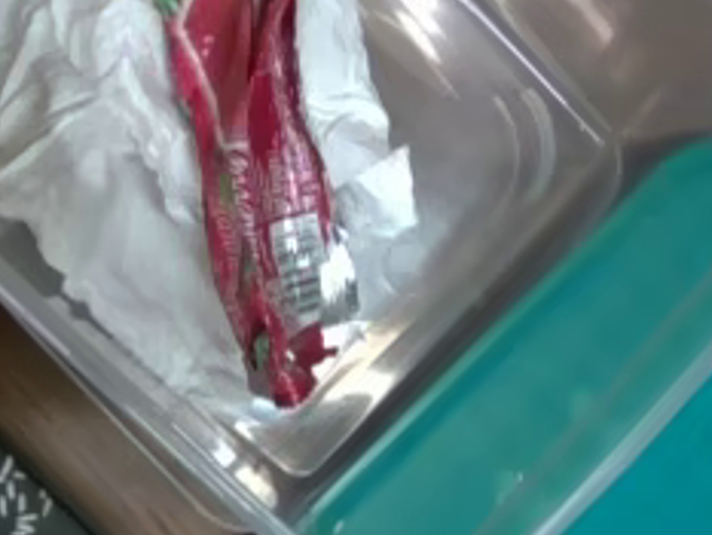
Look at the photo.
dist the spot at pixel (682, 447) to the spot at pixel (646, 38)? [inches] approx 5.9 in
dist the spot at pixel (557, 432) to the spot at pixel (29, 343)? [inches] approx 7.0 in
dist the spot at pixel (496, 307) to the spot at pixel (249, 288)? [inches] approx 4.4 in
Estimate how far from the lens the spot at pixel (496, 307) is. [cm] Roughly 35.4 cm.
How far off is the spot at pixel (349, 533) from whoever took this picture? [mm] Estimated at 343 mm.
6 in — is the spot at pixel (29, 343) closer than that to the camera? No.
